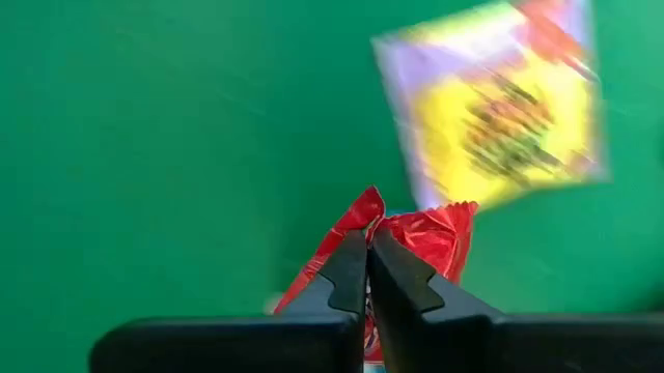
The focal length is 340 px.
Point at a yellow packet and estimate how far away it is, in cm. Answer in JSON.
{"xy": [498, 104], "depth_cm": 14.2}
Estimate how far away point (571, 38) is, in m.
0.138
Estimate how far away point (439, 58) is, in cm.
13.5
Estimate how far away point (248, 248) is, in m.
0.150
